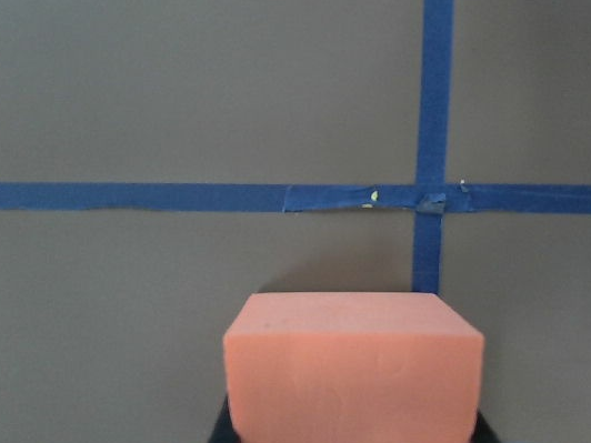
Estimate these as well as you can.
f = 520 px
depth from camera for the spot at column 198, row 16
Answer: 7.3 inches
Measure how far the spot at column 444, row 81 and the spot at column 198, row 16 are from each other.
Answer: 3.5 inches
Camera-to-spot at column 23, row 237 range?
Answer: 7.5 inches
how far the spot at column 194, row 84 from the spot at column 230, row 96
Answer: 0.5 inches
how far away is the spot at column 560, row 335 from the spot at column 23, row 237
Answer: 7.7 inches
Checking: how far is the spot at column 194, row 84 from my camera right now?
Answer: 7.3 inches
What's the depth of the spot at column 560, row 335 in this frame?
Answer: 7.0 inches
